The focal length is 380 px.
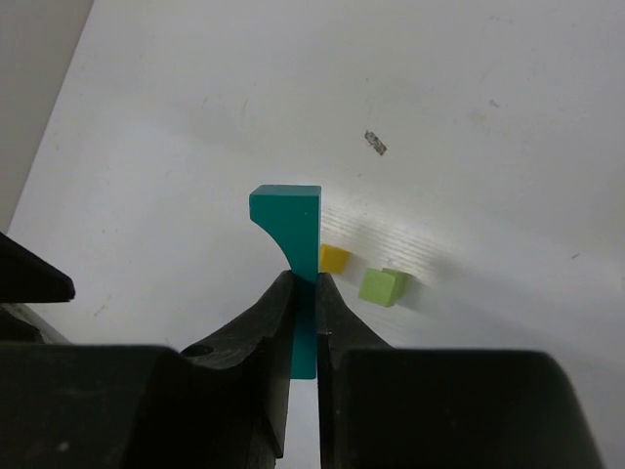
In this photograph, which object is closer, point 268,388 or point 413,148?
point 268,388

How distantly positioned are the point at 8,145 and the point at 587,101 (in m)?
0.760

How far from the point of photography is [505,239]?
1.093 feet

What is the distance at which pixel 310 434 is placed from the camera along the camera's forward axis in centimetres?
37.8

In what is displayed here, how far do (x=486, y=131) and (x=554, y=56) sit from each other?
0.085 m

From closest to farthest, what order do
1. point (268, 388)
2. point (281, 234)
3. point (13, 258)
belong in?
point (268, 388) → point (281, 234) → point (13, 258)

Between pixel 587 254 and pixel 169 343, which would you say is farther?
pixel 169 343

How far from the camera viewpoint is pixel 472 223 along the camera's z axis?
34.6 centimetres

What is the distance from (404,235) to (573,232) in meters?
0.140

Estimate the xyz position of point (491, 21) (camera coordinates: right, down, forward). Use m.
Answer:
(0.162, -0.201, 0.361)

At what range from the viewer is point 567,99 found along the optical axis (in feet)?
1.074

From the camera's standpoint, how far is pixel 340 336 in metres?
0.084

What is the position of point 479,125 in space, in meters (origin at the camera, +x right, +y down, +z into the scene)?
(0.146, -0.098, 0.354)

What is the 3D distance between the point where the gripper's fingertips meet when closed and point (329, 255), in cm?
19.8

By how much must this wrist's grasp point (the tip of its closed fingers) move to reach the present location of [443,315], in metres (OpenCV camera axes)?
(0.116, 0.056, 0.195)

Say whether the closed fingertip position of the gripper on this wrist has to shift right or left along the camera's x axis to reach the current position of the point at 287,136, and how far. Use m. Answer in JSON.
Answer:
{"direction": "left", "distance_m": 0.032}

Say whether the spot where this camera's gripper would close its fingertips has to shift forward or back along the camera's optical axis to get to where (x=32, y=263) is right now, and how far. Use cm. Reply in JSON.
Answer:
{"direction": "forward", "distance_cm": 3.6}

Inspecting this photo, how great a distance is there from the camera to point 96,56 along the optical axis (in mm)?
589

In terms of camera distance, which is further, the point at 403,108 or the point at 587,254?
the point at 403,108

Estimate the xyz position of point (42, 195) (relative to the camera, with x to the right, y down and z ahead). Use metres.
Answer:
(-0.439, -0.056, 0.597)

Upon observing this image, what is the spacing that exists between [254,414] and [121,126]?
1.914 ft

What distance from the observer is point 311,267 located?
5.45 inches

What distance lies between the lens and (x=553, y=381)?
32 mm

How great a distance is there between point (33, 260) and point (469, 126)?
347 millimetres

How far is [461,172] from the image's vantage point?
1.164ft

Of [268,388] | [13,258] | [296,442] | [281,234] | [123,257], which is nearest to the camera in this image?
[268,388]

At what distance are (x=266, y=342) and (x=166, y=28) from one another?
58.6 centimetres
